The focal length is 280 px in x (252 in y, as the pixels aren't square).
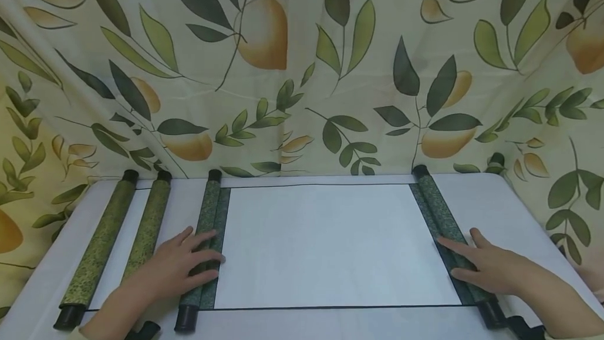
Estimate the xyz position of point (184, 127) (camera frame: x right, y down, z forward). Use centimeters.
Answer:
(-23.7, -9.6, 56.1)

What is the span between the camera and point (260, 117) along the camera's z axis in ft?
1.848

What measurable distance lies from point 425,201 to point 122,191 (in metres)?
0.678

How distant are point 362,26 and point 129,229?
590 mm

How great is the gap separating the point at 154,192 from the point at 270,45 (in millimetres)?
411

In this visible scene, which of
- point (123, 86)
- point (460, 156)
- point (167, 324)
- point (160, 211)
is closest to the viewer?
point (167, 324)

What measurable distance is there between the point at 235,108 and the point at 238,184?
0.214 m

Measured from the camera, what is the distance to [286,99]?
50.3 cm

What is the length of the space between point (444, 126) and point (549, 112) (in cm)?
18.9

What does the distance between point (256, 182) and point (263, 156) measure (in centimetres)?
8.1

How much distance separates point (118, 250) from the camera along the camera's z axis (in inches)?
20.43

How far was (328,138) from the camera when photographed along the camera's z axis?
23.93 inches

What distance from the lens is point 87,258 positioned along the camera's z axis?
0.480m

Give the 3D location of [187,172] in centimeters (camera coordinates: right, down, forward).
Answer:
(-27.7, 0.7, 66.6)

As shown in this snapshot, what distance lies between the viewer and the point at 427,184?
0.640 m

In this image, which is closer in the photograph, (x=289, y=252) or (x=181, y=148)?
(x=289, y=252)

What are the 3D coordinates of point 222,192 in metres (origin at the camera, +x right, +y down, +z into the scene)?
(-0.188, 0.060, 0.651)

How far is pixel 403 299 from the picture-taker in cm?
47.4

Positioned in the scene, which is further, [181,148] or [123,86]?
[181,148]

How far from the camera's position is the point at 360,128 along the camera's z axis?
0.588 m

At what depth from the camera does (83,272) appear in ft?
1.516

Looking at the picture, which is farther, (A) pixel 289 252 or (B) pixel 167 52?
(A) pixel 289 252

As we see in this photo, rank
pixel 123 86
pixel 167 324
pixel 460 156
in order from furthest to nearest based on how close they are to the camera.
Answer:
pixel 460 156 > pixel 123 86 > pixel 167 324
